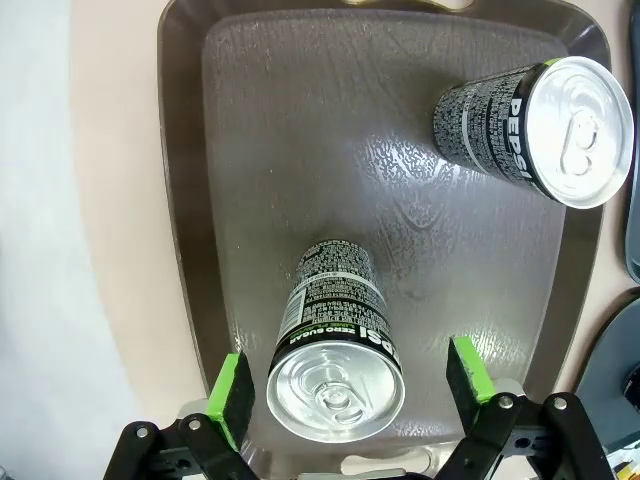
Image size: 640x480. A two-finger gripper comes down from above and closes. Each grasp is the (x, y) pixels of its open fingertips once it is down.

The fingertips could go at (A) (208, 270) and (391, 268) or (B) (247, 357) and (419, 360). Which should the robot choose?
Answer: B

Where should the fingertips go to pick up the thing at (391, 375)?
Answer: [[251, 350], [417, 347]]

